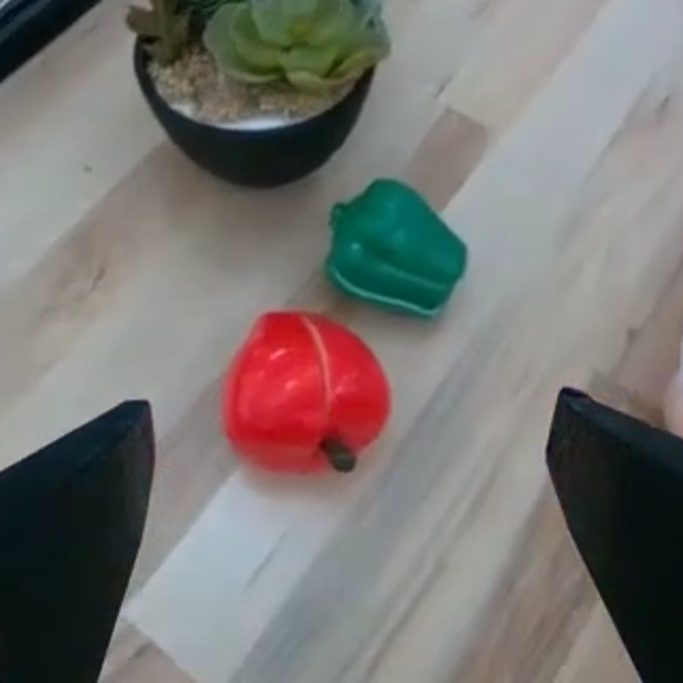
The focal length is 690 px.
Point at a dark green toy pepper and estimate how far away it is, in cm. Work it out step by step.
Location: (398, 245)
Edges: (330, 225), (465, 267)
Size in pixels = √((465 - 330)² + (267 - 225)²) = 141 px
Real size ≈ 5.5 cm
Depth = focal length × real size / size in pixels = 690 × 5.5 / 141 = 26.9 cm
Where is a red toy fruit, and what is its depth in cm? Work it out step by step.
Location: (309, 386)
Edges: (237, 356), (374, 442)
Size in pixels = √((374 - 237)² + (442 - 356)²) = 162 px
Real size ≈ 5.6 cm
Depth = focal length × real size / size in pixels = 690 × 5.6 / 162 = 23.9 cm
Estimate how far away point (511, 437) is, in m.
0.27
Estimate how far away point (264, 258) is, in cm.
30.7
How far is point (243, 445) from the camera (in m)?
0.23
